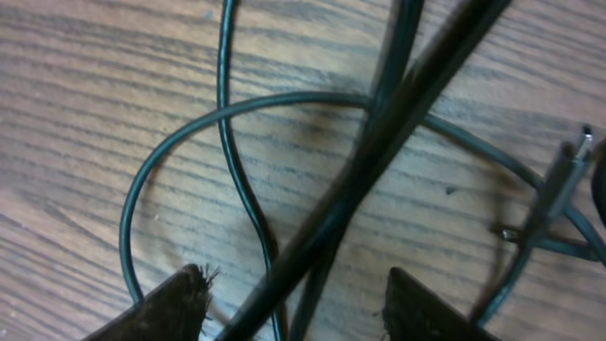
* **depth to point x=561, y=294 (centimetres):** 12.2
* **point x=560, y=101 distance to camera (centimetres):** 11.8
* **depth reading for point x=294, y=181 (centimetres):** 12.7
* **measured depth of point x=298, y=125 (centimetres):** 12.6
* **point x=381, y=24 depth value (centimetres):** 12.2
